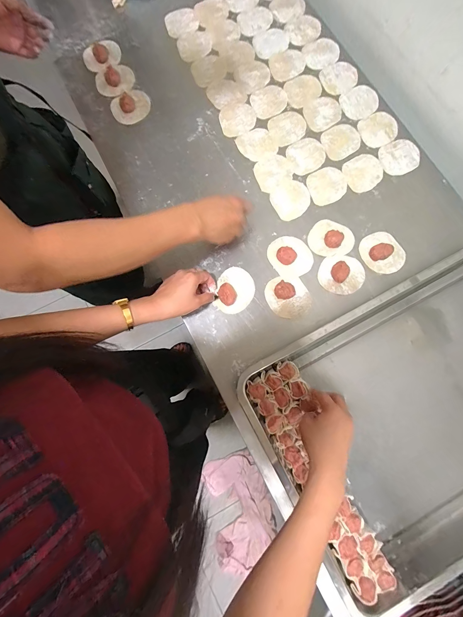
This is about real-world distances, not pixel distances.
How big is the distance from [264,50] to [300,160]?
0.923 ft

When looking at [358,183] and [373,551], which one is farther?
[358,183]

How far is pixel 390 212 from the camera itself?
0.54 m

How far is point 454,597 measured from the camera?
50.0 cm

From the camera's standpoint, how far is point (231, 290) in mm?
498

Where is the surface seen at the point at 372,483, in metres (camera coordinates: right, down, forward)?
(0.231, 0.286, 0.446)

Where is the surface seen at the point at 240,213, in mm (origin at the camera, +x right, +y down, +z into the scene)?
(14, -155, 447)

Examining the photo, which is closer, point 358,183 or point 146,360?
point 358,183

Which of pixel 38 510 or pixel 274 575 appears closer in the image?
pixel 38 510

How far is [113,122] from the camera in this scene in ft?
1.90

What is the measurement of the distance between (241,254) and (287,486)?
1.291 ft

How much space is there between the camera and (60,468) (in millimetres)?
165

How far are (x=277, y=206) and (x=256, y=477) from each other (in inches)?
42.33

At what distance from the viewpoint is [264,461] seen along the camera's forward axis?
45.5 centimetres

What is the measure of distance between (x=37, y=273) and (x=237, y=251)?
326mm

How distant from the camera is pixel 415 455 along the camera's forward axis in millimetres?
452

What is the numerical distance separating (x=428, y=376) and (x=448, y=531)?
0.23m

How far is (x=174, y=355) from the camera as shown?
114.7 cm

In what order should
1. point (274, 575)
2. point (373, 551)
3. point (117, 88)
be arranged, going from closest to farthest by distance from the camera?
point (274, 575)
point (373, 551)
point (117, 88)

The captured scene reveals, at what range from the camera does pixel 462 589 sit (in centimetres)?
50.5

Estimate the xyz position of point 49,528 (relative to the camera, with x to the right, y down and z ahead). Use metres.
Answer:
(-0.095, 0.115, 0.143)

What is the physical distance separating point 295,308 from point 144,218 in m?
0.30

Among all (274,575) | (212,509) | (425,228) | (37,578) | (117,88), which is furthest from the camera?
(212,509)
